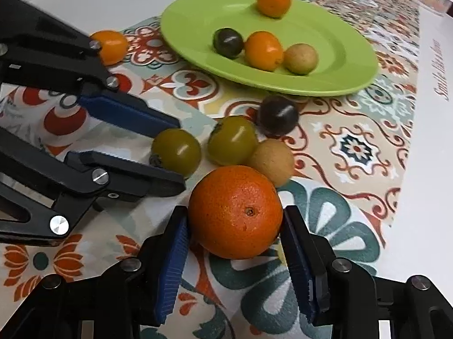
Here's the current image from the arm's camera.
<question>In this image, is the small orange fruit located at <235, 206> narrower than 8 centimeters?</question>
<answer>Yes.</answer>
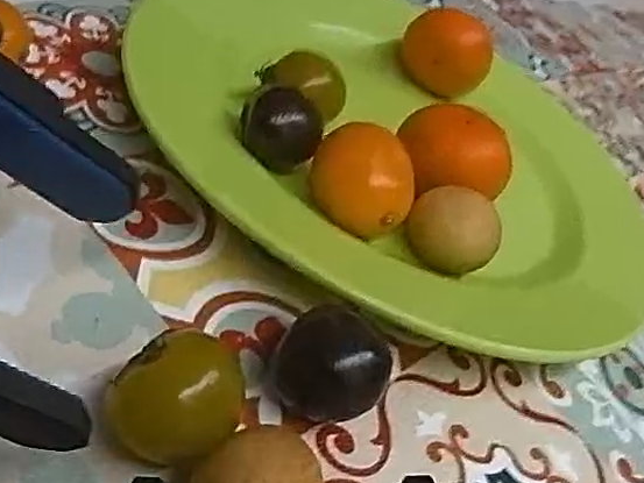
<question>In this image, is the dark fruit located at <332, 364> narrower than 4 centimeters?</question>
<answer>Yes.</answer>
